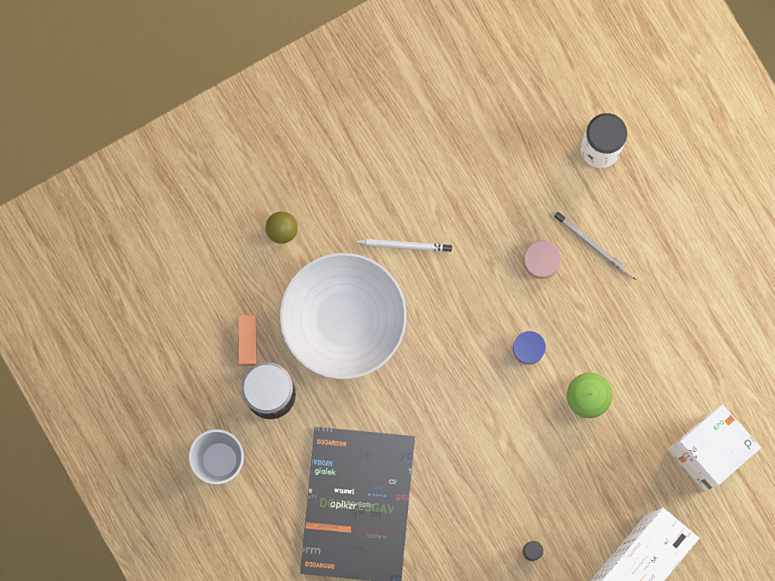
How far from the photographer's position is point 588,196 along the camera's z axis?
4.037m

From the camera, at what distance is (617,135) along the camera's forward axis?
3910mm

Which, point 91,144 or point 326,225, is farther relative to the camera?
point 91,144

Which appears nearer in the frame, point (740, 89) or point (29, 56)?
point (740, 89)

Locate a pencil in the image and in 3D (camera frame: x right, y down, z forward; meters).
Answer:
[592,244], at (0.271, -0.060, 4.021)

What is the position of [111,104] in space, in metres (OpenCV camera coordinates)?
(-0.449, -0.303, 4.959)

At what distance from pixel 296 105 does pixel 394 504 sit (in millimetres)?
546

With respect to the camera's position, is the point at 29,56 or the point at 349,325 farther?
the point at 29,56

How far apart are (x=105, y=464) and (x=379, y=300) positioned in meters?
0.419

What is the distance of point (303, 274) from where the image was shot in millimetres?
3989

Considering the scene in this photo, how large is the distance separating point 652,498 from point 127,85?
1378mm

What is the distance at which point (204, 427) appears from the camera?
400.6 cm

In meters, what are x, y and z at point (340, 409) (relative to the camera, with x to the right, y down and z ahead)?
(-0.062, 0.157, 4.008)

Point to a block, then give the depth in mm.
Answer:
(247, 340), 4000 mm

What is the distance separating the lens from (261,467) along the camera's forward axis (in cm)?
400.0

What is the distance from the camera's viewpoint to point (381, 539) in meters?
3.978

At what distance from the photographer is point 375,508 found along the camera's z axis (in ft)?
13.065

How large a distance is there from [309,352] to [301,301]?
2.73 inches

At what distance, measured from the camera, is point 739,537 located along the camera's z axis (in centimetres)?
398.7
